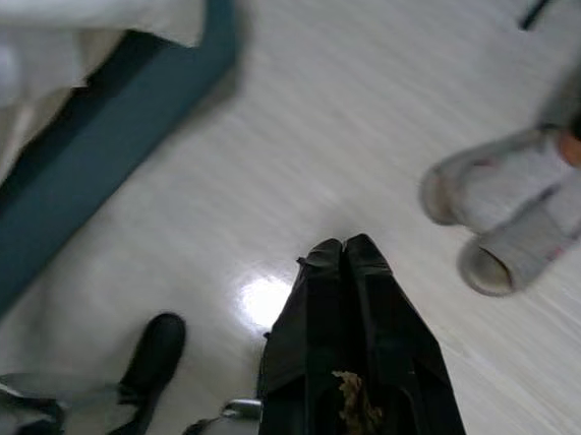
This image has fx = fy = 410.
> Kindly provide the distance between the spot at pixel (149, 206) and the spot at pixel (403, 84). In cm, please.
49.2 cm
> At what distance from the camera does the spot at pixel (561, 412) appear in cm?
61.6 cm
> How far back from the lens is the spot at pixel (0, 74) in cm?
33.9 cm
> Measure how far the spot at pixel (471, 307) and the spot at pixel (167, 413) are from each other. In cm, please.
49.2 cm
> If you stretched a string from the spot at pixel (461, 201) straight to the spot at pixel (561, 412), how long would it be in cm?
34.5 cm
